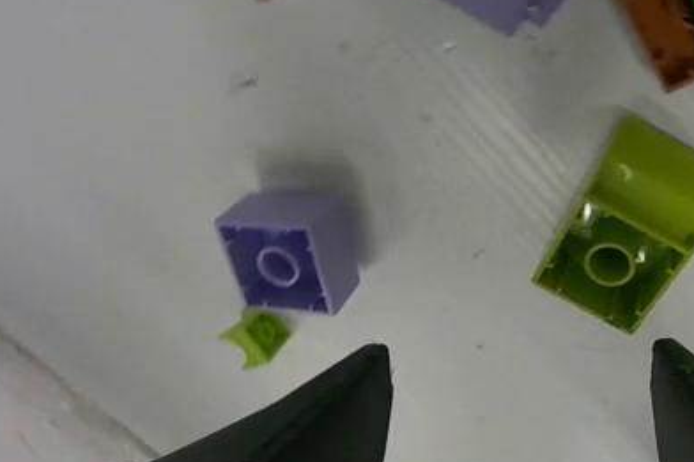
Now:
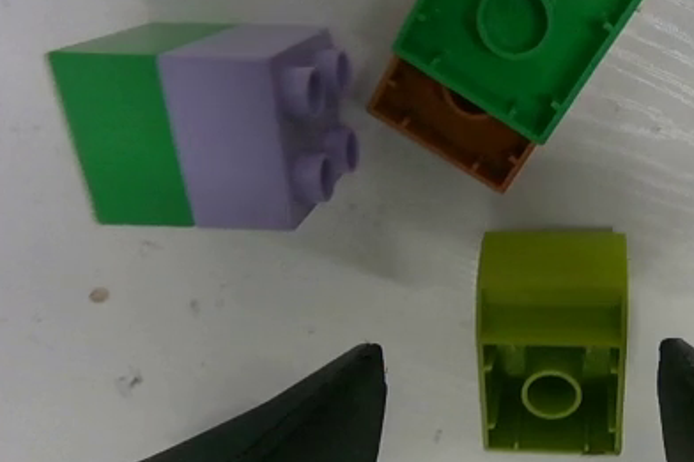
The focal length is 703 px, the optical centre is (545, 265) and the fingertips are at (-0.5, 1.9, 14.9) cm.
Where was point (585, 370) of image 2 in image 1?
[646, 259]
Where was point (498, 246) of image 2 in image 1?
[634, 132]
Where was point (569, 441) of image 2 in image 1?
[599, 306]
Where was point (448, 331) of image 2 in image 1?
[542, 176]
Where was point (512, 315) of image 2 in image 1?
[615, 190]
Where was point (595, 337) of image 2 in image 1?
[671, 237]
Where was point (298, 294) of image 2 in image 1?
[438, 83]
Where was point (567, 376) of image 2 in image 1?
[630, 256]
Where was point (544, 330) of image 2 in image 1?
[634, 213]
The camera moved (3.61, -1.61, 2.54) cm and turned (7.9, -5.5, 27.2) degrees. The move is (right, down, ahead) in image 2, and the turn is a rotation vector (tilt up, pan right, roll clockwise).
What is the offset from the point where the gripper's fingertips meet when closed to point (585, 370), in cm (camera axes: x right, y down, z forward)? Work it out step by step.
In image 1: (646, 259)
Lens distortion: small
Corrected for the turn = (646, 259) rotated by (-7.9, 5.5, -27.2) degrees = (723, 291)
Shift in x = 723 - 585 = 138 px
Pixels from centre = 723 - 545 = 178 px
Depth = (focal length * move right - pixels from centre * move ahead) / shift = (703 * 3.61 - 178 * 2.54) / 138 = (2537.83 - 452.12) / 138 = 2085.71 / 138 = 15.1 cm
Right of the camera = (x - centre x) * depth / focal length = (585 - 545) * 15.1 / 703 = 0.9 cm
Down from the camera = (y - centre y) * depth / focal length = (370 - 265) * 15.1 / 703 = 2.3 cm
From the fingertips = (right, down, depth) - fingertips = (0.9, 2.3, 15.1) - (-0.5, 1.9, 14.9) = (1.4, 0.4, 0.2) cm
Between the fingers? yes
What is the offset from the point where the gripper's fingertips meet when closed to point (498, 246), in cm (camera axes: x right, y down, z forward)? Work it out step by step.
In image 1: (634, 132)
Lens distortion: small
Corrected for the turn = (634, 132) rotated by (-7.9, 5.5, -27.2) degrees = (651, 185)
Shift in x = 651 - 498 = 153 px
Pixels from centre = 651 - 545 = 106 px
Depth = (focal length * move right - pixels from centre * move ahead) / shift = (703 * 3.61 - 106 * 2.54) / 153 = (2537.83 - 269.24) / 153 = 2268.59 / 153 = 14.8 cm
Right of the camera = (x - centre x) * depth / focal length = (498 - 545) * 14.8 / 703 = -1.0 cm
Down from the camera = (y - centre y) * depth / focal length = (246 - 265) * 14.8 / 703 = -0.4 cm
From the fingertips = (right, down, depth) - fingertips = (-1.0, -0.4, 14.8) - (-0.5, 1.9, 14.9) = (-0.5, -2.3, -0.1) cm
Between the fingers? no
